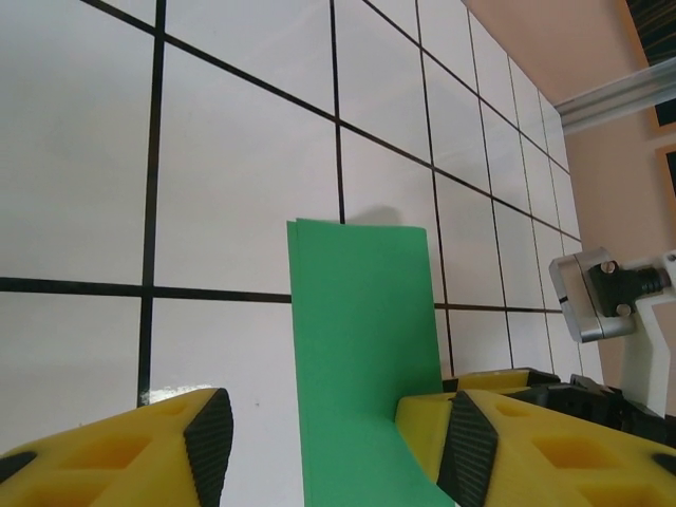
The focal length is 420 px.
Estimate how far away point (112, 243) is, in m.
0.14
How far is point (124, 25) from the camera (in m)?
0.15
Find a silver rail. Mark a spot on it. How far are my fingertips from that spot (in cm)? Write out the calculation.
Where the fingertips would meet: pixel (342, 408), depth ≈ 9.4 cm
Silver rail: pixel (618, 90), depth ≈ 62.1 cm
Ahead = object depth - fingertip depth = 62.1 - 9.4 = 52.7 cm
Right of the fingertips ≈ 42.2 cm
Down from the fingertips ≈ -28.3 cm
Distance = sqrt(ahead^2 + right^2 + down^2) = sqrt(52.7^2 + 42.2^2 + (-28.3)^2) = 73.2 cm
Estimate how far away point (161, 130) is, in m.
0.15
